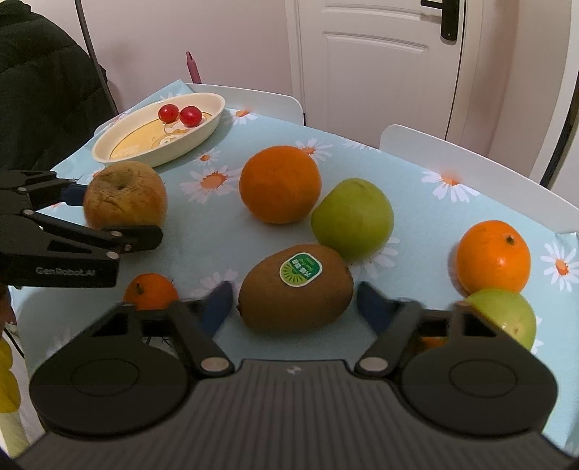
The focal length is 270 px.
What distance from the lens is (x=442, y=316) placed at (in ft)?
0.253

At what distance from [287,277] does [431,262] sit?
0.361ft

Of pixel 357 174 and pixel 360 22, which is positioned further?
pixel 360 22

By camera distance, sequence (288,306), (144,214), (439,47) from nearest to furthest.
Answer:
(288,306), (144,214), (439,47)

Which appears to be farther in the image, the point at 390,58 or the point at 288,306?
the point at 390,58

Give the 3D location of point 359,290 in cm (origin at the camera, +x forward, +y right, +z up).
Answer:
(13.7, 3.6, -3.6)

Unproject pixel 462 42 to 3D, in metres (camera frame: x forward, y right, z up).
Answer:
(0.673, 0.621, 0.656)

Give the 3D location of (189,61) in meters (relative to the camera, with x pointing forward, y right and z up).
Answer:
(0.518, -0.241, 0.377)

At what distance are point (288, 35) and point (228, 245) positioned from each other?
131.5 cm

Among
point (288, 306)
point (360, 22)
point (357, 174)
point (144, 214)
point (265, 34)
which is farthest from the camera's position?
point (265, 34)

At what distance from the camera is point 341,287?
5.32 inches

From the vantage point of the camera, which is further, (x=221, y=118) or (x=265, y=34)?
(x=265, y=34)

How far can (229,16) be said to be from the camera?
836 millimetres

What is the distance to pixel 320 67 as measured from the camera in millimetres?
1160

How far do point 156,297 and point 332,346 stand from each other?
10.6cm

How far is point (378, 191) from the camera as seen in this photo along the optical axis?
16.2cm

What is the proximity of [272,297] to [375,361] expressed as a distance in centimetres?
7.9

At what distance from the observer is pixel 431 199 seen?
218mm

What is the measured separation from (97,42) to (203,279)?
86.4 centimetres

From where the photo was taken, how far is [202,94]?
372 millimetres

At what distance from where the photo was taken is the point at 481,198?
0.695 ft

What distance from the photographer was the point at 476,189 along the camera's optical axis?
21.8 centimetres

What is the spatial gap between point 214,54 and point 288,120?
0.833 m
